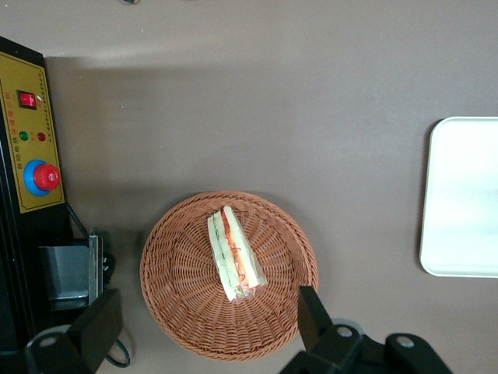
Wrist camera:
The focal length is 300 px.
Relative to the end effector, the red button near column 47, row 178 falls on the left.
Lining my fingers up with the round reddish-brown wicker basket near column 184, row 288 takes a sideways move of 106mm left.
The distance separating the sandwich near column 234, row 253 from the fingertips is 280mm.
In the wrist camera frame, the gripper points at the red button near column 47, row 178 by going up.
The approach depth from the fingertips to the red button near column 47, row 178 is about 316mm.
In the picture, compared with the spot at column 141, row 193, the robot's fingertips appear lower.
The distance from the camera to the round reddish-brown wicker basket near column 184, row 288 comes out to 538mm.
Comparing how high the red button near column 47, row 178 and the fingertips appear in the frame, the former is higher.
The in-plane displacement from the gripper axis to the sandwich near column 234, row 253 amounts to 11mm left and 84mm down.
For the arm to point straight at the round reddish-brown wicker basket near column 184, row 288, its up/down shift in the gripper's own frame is 182mm down.
